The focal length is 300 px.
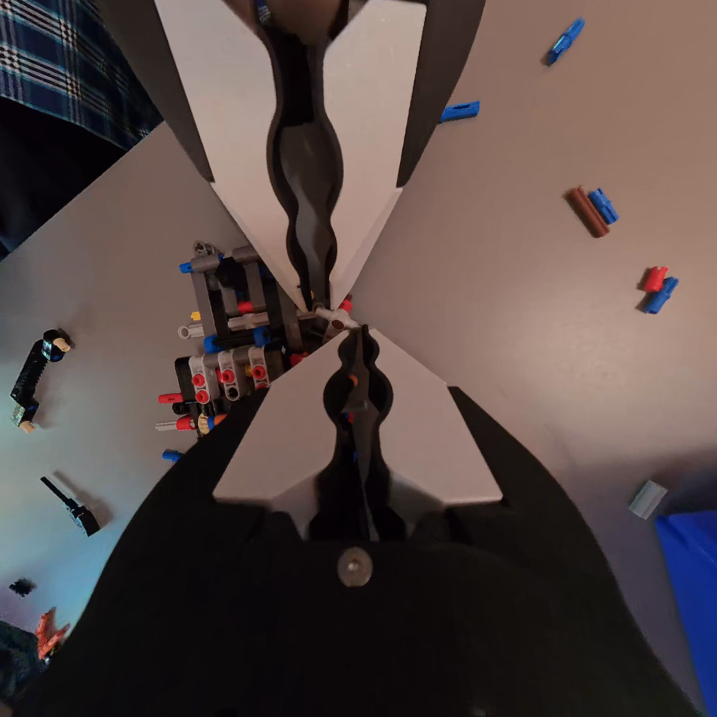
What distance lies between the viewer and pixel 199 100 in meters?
0.083

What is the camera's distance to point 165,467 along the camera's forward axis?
0.204 metres

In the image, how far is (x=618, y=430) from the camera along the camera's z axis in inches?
5.51

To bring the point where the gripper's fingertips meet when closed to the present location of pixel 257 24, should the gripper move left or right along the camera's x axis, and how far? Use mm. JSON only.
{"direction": "left", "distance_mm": 27}

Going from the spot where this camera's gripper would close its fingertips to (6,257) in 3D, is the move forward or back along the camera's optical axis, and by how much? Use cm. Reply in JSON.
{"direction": "forward", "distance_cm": 5.9}

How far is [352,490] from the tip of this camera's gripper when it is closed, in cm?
8.6

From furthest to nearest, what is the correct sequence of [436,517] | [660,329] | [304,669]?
[660,329] → [436,517] → [304,669]

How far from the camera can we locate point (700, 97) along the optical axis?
0.119 m

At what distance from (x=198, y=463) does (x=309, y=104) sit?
0.162 metres

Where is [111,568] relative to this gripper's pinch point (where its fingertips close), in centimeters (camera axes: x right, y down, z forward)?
(-4.3, 5.1, -10.0)

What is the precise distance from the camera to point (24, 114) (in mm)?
174

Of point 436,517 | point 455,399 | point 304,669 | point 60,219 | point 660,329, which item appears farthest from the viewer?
point 60,219

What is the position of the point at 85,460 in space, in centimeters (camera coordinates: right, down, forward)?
(-20.0, 7.5, 22.0)

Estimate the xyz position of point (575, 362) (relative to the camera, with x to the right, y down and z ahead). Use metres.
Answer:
(0.101, 0.002, 0.141)

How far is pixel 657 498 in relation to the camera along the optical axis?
0.133 m

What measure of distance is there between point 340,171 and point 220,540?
10.8cm

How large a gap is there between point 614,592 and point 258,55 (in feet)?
0.453

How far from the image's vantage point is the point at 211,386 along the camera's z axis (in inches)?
5.60

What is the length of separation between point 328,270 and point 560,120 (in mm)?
120

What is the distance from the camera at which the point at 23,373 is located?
0.211m

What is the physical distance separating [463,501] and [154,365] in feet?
0.675

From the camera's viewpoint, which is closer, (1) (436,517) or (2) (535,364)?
(1) (436,517)

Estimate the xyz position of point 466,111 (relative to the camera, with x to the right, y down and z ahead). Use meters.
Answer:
(0.048, -0.110, 0.134)

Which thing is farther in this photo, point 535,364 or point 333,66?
point 535,364

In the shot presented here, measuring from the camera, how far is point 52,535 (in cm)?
23.8

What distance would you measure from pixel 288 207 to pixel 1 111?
7.96 inches
